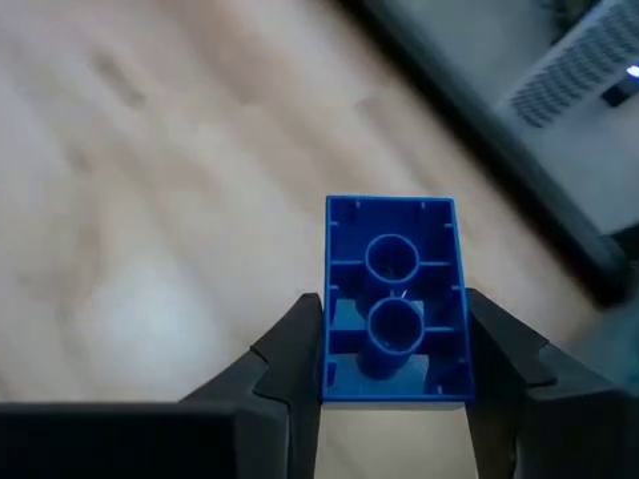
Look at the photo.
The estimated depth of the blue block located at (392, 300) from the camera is 8.9 cm.
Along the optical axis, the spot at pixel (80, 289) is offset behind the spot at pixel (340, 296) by 5.7 cm.
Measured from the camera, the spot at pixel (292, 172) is 21.0 cm away.
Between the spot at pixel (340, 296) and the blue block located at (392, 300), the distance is 1.5 cm.
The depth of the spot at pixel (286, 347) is 7.7 cm.
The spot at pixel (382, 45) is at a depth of 26.8 cm.
